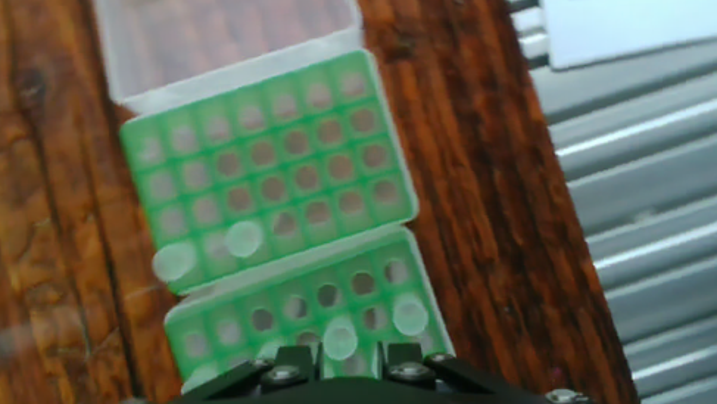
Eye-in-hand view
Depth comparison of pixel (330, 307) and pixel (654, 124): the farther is pixel (654, 124).
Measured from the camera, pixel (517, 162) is 44.2 cm away.
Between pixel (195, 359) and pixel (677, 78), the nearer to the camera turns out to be pixel (195, 359).
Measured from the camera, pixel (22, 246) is 44.7 cm away.
